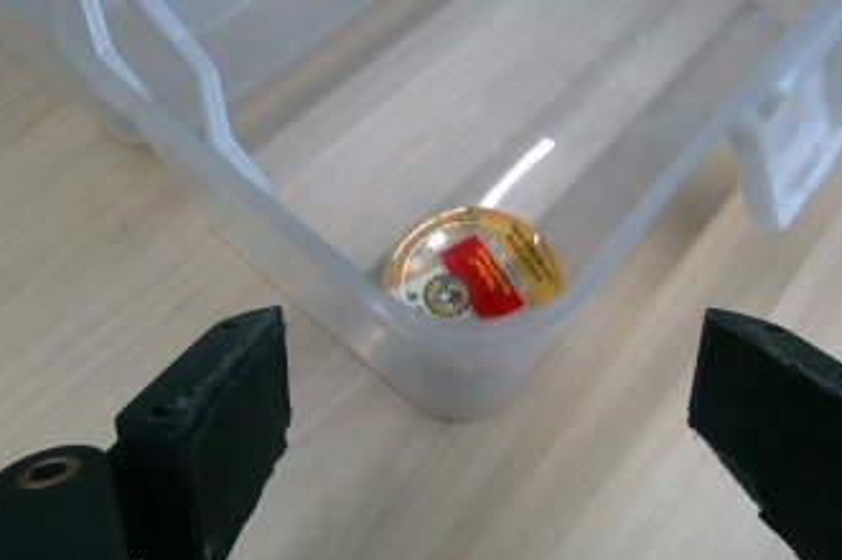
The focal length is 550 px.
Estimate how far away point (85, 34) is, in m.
0.162
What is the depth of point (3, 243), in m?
0.250
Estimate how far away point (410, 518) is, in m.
0.204
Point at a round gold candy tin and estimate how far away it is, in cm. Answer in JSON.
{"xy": [474, 268], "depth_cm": 21.9}
